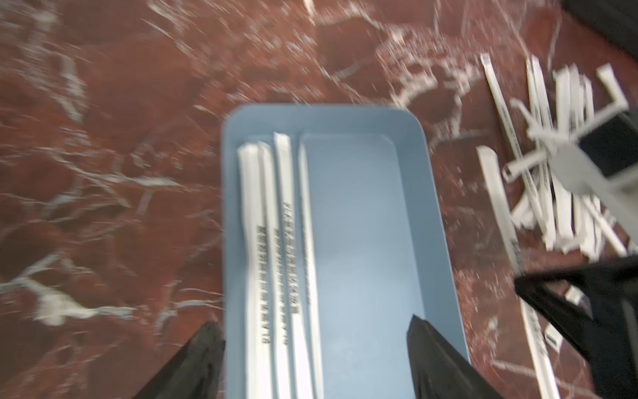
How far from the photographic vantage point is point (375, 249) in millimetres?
248

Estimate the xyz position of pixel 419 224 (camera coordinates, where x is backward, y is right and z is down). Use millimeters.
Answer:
(-248, 98, 23)

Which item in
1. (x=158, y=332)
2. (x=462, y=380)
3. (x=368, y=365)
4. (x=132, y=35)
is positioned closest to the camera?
(x=462, y=380)

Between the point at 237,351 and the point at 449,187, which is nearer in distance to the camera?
the point at 237,351

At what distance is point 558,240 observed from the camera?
0.957ft

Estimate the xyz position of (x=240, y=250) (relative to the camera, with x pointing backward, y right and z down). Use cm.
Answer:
(-22.2, -6.9, 4.1)

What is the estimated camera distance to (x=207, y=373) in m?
0.086

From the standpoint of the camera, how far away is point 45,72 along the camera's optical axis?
22.6cm

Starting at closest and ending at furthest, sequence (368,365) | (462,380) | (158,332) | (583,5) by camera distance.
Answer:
(462,380)
(158,332)
(368,365)
(583,5)

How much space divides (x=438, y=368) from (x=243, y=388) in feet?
0.602

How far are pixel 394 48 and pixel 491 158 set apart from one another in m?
0.171

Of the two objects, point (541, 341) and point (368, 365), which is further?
point (541, 341)

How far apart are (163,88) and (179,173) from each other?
0.086m

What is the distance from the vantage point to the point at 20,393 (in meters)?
0.180

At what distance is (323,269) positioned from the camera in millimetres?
233

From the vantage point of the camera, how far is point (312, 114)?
0.764 ft

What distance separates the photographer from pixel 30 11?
0.768 ft

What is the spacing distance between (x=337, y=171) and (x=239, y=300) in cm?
14.3

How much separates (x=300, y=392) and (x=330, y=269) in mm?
92

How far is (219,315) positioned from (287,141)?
0.513 ft

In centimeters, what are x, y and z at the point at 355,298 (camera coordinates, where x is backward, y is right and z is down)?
(-23.4, 3.3, 8.4)

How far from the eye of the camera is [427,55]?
0.317 meters

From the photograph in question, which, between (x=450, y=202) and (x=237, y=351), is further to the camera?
(x=450, y=202)
